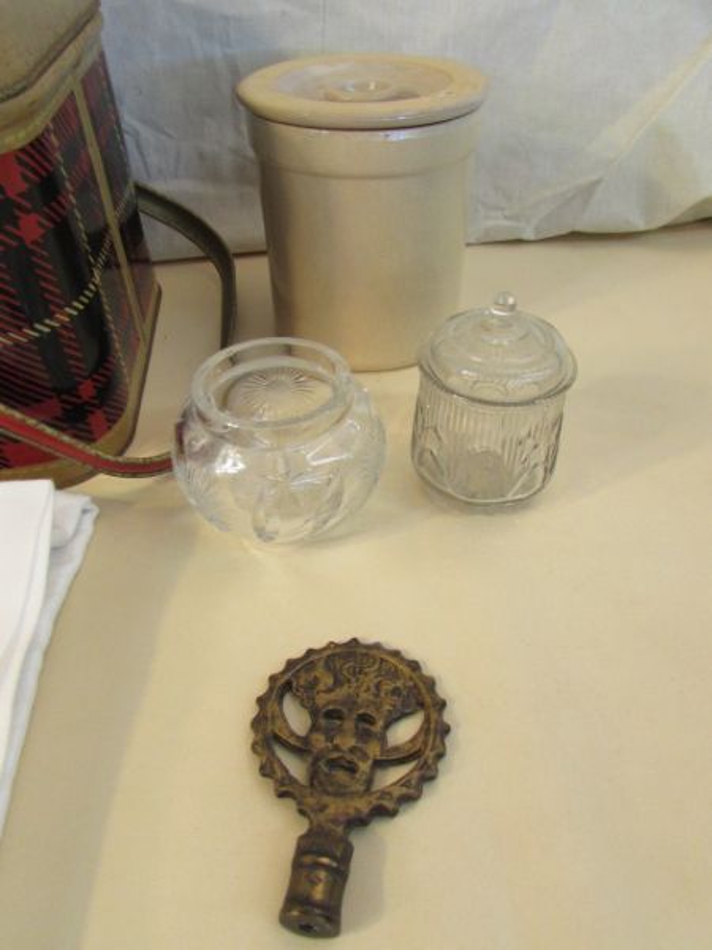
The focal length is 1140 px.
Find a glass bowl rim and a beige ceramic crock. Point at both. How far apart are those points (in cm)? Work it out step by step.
Glass bowl rim: at (269, 425), depth: about 55.8 cm
Beige ceramic crock: at (364, 197), depth: about 65.9 cm
Offset in the image plane: about 14.4 cm
Depth offset = 65.9 - 55.8 = 10.1 cm
Distance = sqrt(offset in the image plane^2 + depth offset^2) = sqrt(14.4^2 + 10.1^2) = 17.6 cm
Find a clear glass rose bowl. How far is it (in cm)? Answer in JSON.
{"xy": [277, 440], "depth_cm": 57.8}
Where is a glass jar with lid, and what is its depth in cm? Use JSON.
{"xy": [491, 404], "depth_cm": 59.2}
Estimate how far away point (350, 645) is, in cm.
54.2
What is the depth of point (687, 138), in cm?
83.8
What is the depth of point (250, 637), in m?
0.557
